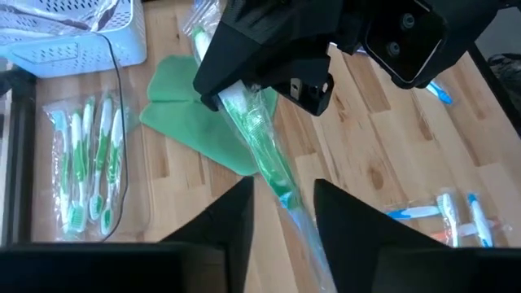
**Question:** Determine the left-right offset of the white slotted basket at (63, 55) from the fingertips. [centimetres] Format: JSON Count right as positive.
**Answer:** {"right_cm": -28.8}

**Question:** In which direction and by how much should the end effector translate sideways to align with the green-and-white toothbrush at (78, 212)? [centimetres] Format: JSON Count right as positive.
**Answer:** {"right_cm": -24.7}

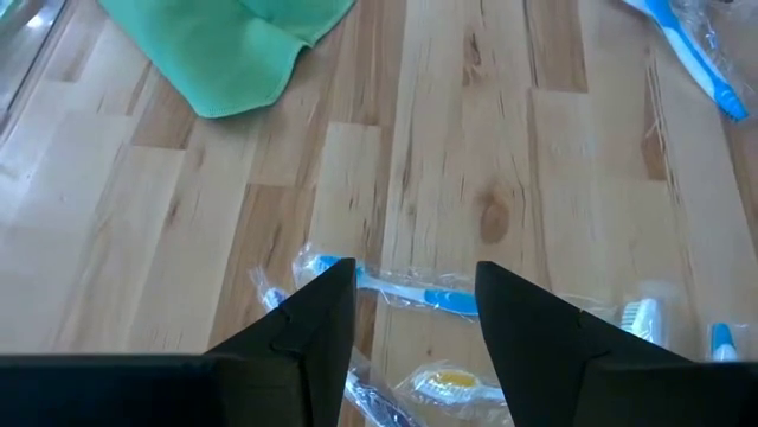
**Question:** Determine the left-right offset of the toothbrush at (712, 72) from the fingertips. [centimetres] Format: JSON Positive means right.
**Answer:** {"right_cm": 22.0}

